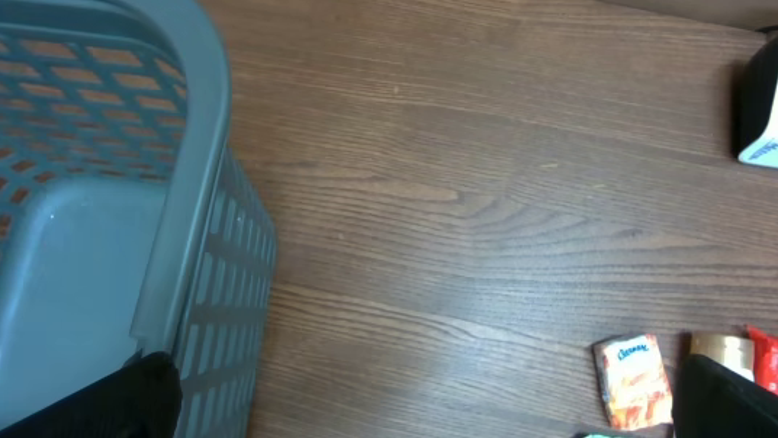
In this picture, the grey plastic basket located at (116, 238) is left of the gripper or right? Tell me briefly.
To reach the grey plastic basket located at (116, 238), the hand has to go left.
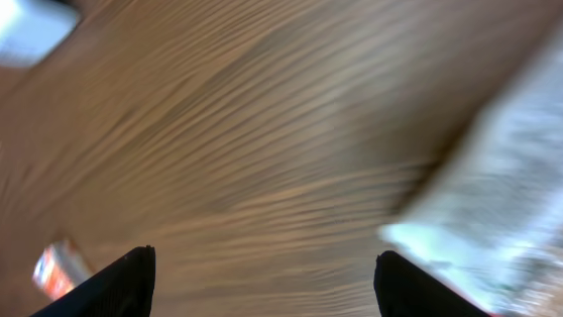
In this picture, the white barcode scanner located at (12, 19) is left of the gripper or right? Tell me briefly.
To reach the white barcode scanner located at (12, 19), the hand has to go left.
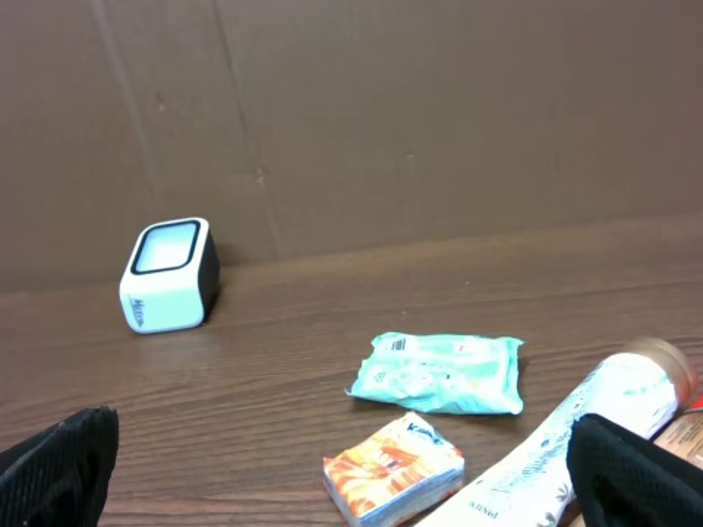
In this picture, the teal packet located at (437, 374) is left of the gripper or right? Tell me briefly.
To reach the teal packet located at (437, 374), the hand has to go right.
